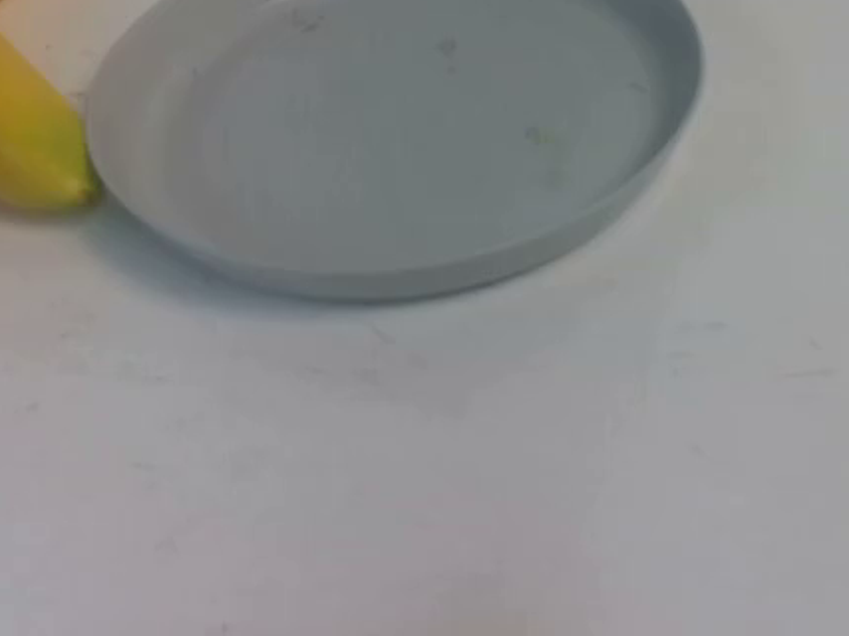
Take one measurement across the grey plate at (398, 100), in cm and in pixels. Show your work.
Physical size ≈ 19.3 cm
Opposite edges: (92, 160), (702, 58)
Size in the image = √((702 - 92)² + (160 - 58)²) = 618 px
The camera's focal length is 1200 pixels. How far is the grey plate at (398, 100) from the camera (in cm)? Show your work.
Distance = focal length × physical size / size in the image = 1200 × 19.3 / 618 = 37.5 cm
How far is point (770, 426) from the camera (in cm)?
29.8
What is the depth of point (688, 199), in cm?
36.3
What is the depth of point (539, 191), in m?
0.362
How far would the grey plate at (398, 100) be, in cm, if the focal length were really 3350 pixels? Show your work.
Distance = focal length × physical size / size in the image = 3350 × 19.3 / 618 = 104.6 cm
